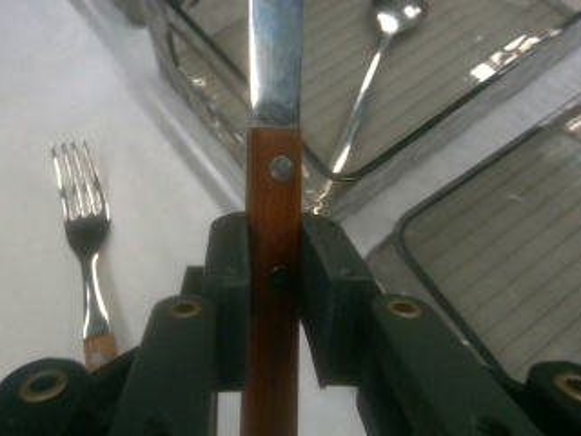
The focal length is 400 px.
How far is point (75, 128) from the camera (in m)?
0.236
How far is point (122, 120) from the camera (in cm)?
23.8
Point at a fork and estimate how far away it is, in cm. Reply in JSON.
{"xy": [84, 202], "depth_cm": 21.9}
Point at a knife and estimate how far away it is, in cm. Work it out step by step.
Position in the image: (273, 157)
Edges: (247, 217), (300, 218)
Apparent size = sqrt((300 - 247)^2 + (218 - 217)^2) = 53 px
Actual size ≈ 1.1 cm
Distance from the camera = focal length * actual size / apparent size = 400 * 1.1 / 53 = 8.3 cm
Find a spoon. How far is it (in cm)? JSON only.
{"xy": [396, 19], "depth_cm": 26.3}
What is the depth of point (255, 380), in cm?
8.8
